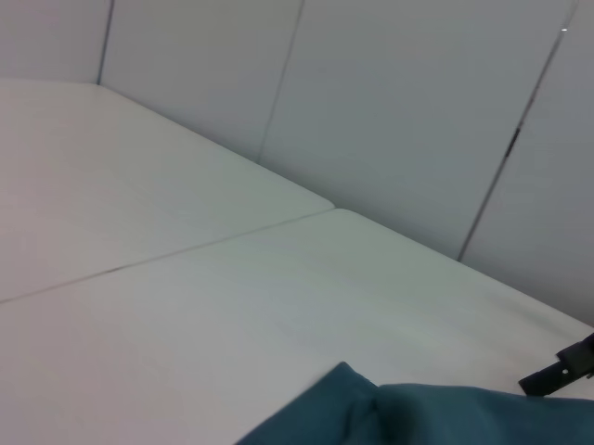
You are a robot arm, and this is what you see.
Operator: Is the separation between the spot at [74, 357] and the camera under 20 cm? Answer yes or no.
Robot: no
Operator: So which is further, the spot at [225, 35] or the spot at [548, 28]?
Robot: the spot at [225, 35]
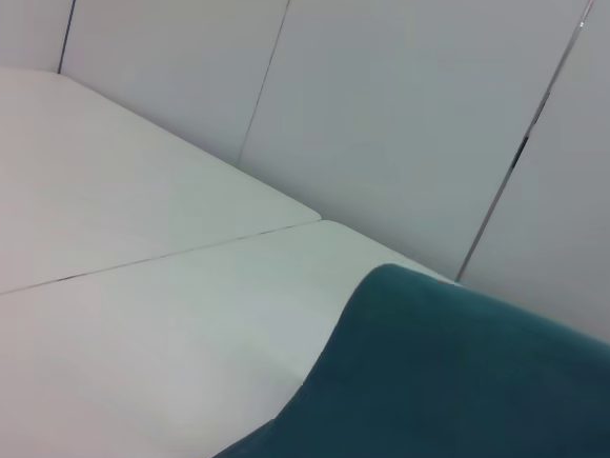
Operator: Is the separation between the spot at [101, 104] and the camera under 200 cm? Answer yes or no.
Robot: yes
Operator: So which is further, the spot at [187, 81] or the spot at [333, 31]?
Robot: the spot at [187, 81]
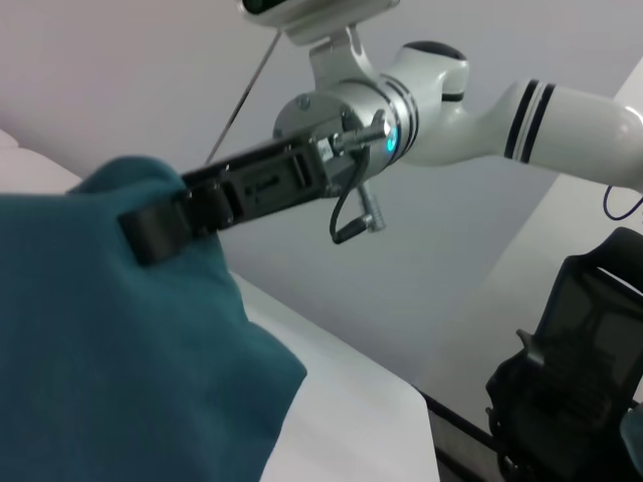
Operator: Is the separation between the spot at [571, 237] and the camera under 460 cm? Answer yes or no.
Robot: yes
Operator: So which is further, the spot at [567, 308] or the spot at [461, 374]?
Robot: the spot at [461, 374]
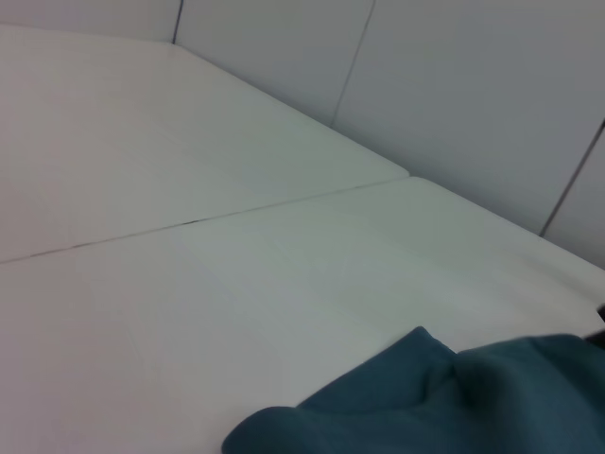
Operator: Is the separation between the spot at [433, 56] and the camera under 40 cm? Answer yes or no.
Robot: no
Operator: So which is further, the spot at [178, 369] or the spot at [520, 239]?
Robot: the spot at [520, 239]
